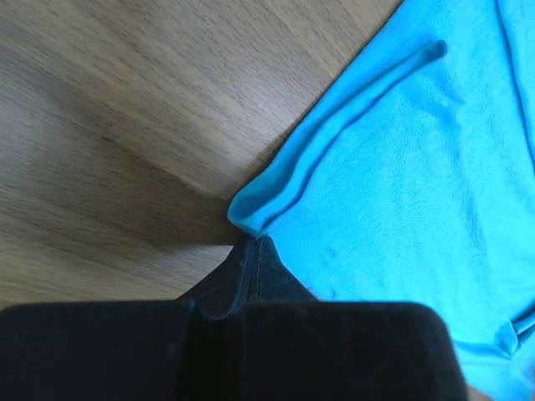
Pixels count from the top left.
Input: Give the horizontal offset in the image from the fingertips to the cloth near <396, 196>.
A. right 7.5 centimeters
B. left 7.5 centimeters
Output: A
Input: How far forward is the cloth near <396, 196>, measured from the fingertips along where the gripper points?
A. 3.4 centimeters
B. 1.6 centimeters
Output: A
